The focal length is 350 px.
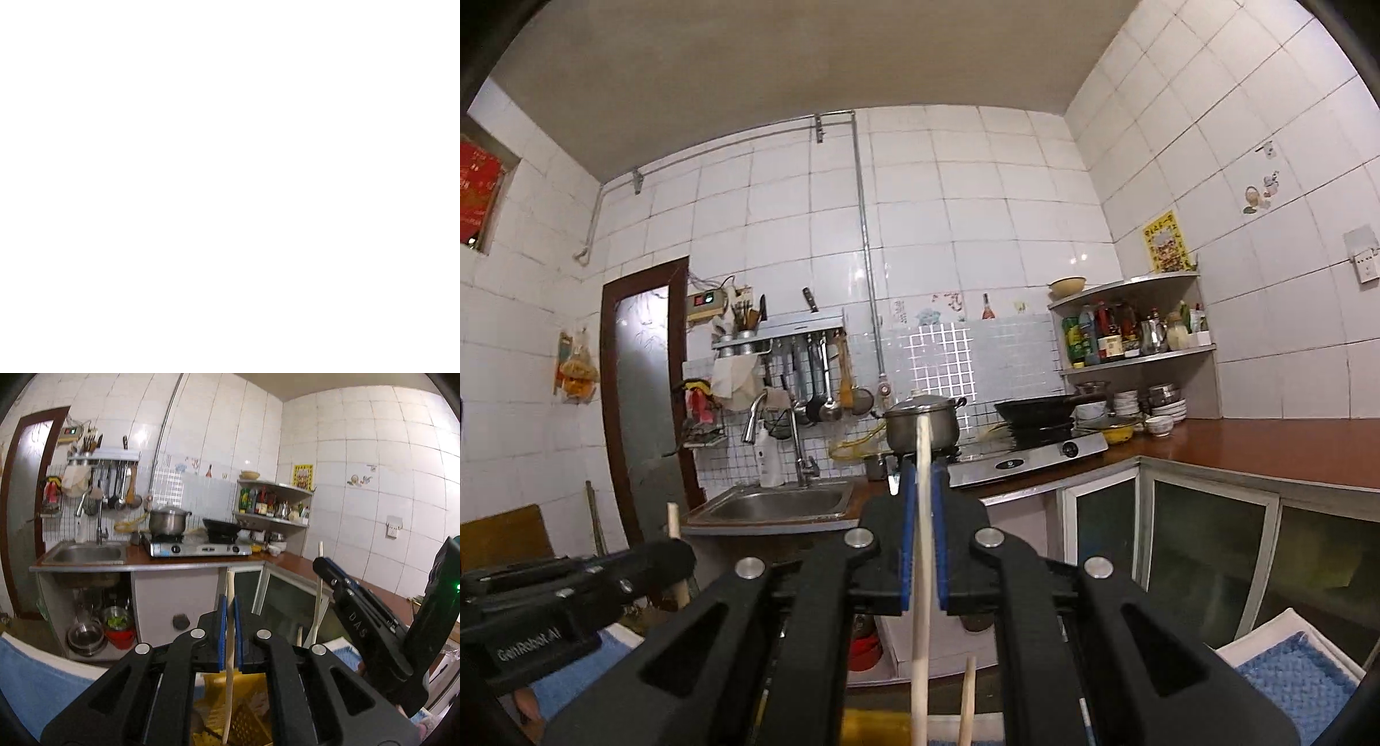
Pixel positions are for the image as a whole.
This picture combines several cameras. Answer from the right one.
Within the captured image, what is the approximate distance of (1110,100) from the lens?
50.18 inches

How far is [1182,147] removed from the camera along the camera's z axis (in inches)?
38.20

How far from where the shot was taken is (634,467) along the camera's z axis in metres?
1.351

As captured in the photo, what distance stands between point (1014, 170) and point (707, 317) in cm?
173.1

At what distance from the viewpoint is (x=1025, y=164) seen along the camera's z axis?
65.76 inches

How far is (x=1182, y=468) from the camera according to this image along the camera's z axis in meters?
0.763

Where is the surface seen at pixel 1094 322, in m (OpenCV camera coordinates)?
(0.765, -0.244, 1.412)

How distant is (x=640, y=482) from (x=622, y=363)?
63.2 centimetres

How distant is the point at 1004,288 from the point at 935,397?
73.0cm

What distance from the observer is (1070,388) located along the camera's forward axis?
1.567 m

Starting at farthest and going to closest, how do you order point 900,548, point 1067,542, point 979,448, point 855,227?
1. point 855,227
2. point 979,448
3. point 1067,542
4. point 900,548

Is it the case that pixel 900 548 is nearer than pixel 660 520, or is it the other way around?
pixel 900 548

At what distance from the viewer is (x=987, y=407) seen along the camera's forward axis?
1523 mm

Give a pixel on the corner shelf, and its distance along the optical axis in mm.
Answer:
(1139, 358), 1203 mm

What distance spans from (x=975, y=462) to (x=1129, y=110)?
6.164ft

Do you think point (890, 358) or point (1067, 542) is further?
point (890, 358)

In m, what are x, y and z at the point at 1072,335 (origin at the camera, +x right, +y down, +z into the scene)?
(0.704, -0.193, 1.521)

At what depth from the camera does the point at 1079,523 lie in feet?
3.087
